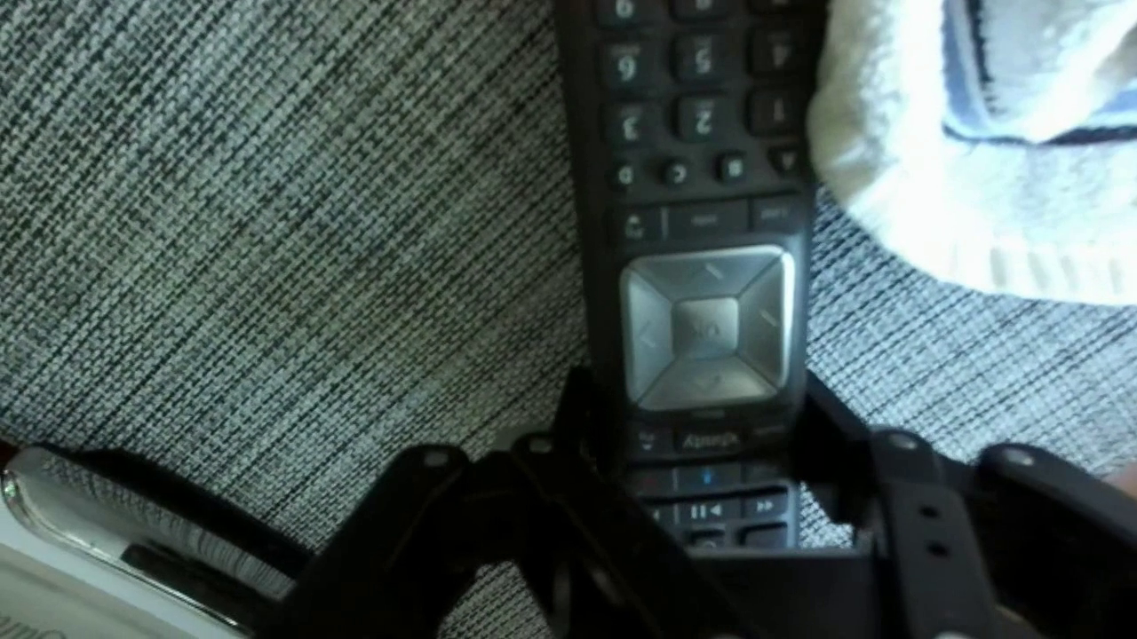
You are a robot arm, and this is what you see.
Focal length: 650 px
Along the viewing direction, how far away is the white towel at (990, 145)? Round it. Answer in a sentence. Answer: In this image, the depth of the white towel at (990, 145) is roughly 13cm.
